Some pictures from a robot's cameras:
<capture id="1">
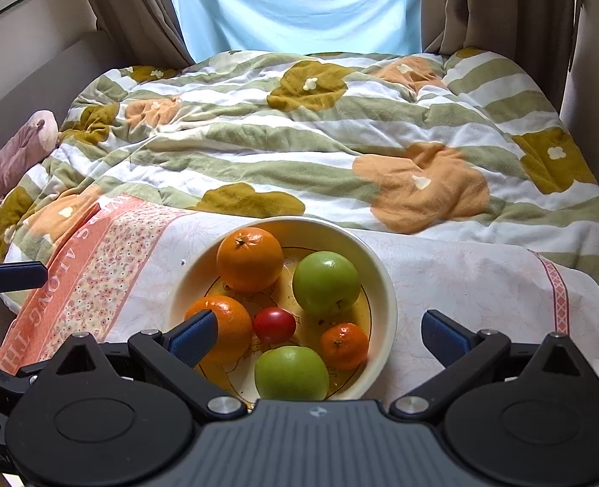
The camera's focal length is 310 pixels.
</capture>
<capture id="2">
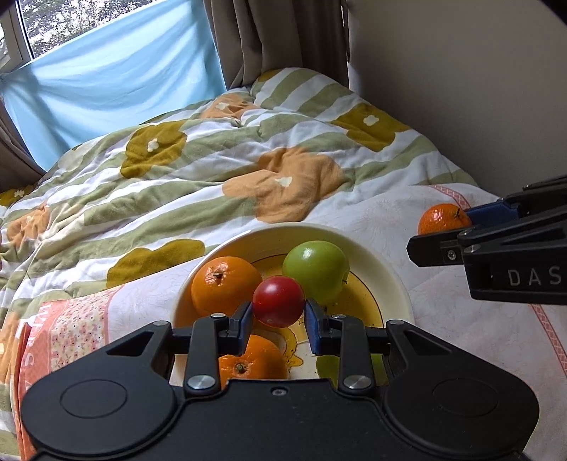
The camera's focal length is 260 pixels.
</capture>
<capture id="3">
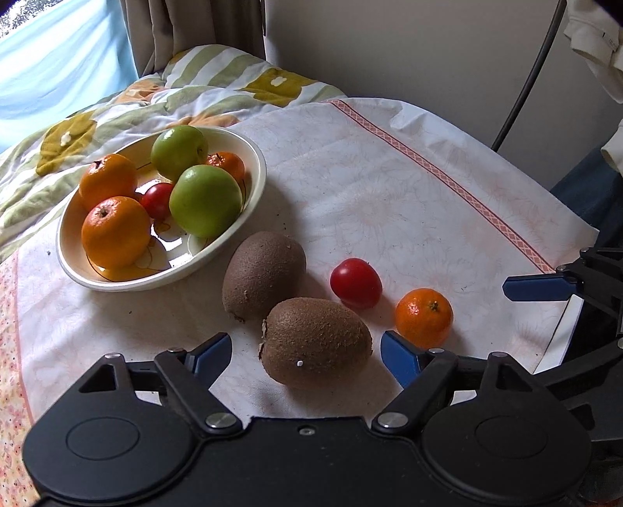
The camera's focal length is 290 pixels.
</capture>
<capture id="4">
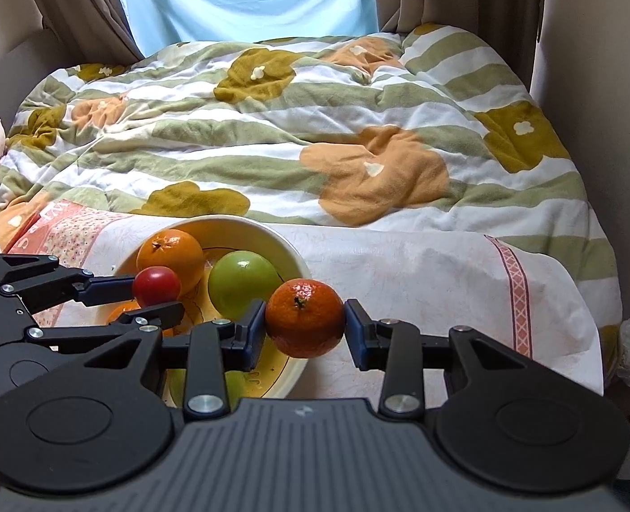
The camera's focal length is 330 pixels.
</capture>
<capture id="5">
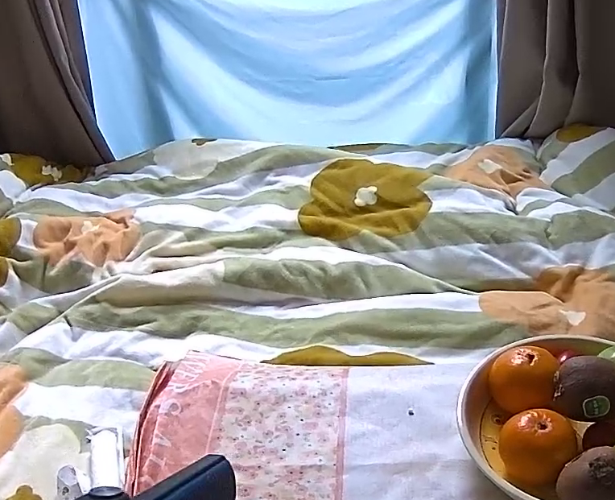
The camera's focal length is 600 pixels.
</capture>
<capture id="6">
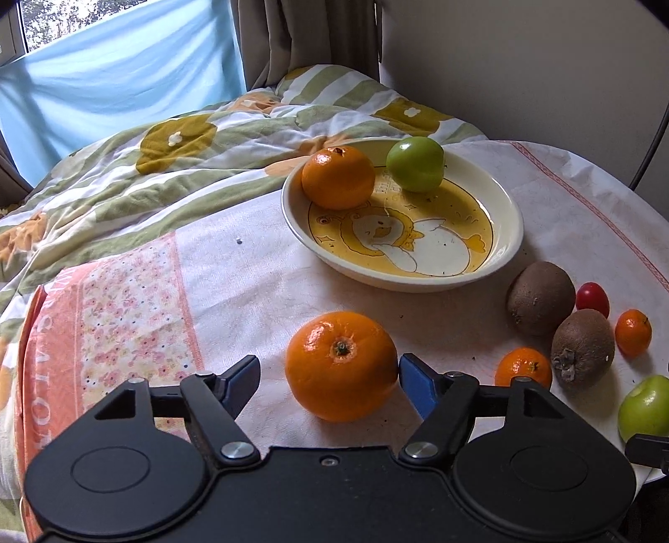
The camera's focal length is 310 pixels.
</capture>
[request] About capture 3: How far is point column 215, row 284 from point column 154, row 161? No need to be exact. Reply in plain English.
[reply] The distance separating point column 215, row 284 and point column 154, row 161 is roughly 135 mm.
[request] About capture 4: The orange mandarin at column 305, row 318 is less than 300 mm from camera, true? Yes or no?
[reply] Yes
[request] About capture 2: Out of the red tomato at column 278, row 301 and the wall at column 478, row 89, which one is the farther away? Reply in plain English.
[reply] Depth comparison of the red tomato at column 278, row 301 and the wall at column 478, row 89: the farther is the wall.
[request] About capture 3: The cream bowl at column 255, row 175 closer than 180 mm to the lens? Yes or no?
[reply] No
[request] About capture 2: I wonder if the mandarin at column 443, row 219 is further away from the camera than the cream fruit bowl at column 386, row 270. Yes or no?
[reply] No
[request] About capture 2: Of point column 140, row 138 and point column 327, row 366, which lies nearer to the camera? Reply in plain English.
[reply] For point column 140, row 138 versus point column 327, row 366, closer to the camera is point column 327, row 366.
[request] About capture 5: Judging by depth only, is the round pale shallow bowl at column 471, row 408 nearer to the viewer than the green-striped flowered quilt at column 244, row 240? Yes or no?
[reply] Yes
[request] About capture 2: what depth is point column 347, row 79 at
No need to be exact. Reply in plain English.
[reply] The z-distance from the camera to point column 347, row 79 is 1115 mm.
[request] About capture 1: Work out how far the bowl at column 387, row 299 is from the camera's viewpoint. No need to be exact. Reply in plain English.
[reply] The image puts the bowl at column 387, row 299 at a depth of 242 mm.
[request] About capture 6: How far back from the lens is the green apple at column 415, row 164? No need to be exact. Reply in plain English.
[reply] Seen from the camera, the green apple at column 415, row 164 lies at a depth of 249 mm.
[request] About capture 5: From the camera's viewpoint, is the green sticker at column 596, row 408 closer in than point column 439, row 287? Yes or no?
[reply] Yes
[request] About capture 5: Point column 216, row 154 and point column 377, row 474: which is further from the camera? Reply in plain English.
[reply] Given point column 216, row 154 and point column 377, row 474, the farther one from the lens is point column 216, row 154.
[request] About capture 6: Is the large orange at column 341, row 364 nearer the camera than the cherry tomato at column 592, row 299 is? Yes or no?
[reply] Yes
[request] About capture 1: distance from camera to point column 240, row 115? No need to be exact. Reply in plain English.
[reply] Point column 240, row 115 lies at roughly 888 mm from the camera.
